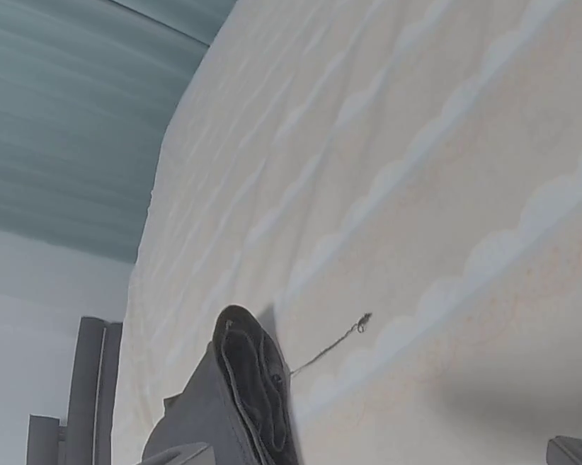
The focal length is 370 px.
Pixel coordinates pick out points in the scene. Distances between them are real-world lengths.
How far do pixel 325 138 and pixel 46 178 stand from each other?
217.7 centimetres

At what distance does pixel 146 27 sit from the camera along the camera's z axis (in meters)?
1.414

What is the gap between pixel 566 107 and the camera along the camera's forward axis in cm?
11.0

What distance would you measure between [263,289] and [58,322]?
2.511m

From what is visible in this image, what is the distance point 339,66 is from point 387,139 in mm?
115

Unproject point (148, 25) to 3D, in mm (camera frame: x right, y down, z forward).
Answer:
(-610, -845, 1408)

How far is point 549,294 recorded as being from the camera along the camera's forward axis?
0.099 m

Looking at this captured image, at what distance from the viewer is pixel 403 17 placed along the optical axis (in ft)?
0.728

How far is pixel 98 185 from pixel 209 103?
61.55 inches

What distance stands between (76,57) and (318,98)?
166.2 centimetres

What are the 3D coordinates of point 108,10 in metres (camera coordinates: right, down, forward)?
(-0.766, -0.891, 1.339)

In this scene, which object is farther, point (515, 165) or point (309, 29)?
point (309, 29)

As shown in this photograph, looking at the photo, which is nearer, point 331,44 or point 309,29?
point 331,44

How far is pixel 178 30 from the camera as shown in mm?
1442

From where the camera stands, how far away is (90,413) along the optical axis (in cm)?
188.4

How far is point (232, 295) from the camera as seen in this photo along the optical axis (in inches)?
12.71

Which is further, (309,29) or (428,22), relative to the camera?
(309,29)

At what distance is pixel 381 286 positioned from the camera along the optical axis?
0.556ft

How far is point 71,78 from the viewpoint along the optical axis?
1.535 metres

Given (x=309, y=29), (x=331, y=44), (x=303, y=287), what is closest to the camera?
(x=303, y=287)

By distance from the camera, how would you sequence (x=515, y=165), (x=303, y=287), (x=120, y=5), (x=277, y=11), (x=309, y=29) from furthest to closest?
(x=120, y=5), (x=277, y=11), (x=309, y=29), (x=303, y=287), (x=515, y=165)

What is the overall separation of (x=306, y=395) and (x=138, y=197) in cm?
211.3

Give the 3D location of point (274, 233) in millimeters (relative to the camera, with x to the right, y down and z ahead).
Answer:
(-13, 0, 284)
